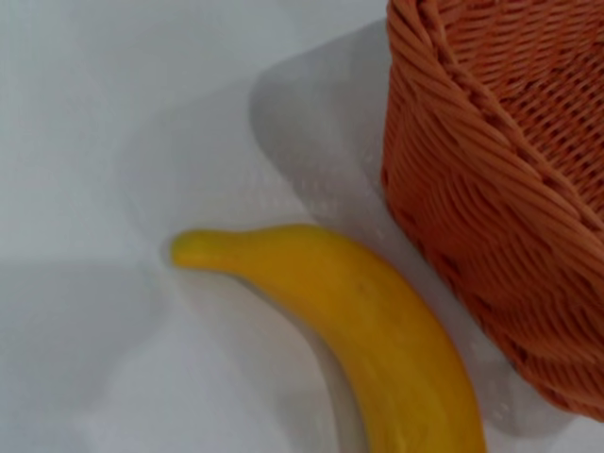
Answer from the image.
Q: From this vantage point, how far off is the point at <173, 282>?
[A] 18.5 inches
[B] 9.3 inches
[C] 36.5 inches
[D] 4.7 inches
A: B
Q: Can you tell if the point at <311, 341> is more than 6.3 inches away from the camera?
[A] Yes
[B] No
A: A
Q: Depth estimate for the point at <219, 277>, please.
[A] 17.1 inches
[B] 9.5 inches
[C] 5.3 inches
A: B
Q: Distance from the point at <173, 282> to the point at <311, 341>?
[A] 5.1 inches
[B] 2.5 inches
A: B
